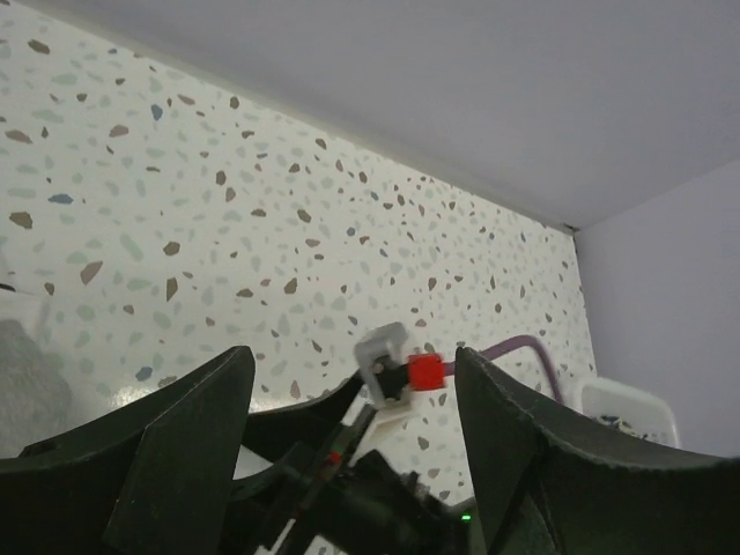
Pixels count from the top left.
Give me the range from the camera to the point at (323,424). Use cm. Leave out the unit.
32.8

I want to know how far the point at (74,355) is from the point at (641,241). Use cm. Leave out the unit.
93.7

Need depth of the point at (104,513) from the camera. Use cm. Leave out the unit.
6.6

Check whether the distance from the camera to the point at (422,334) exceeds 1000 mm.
No.

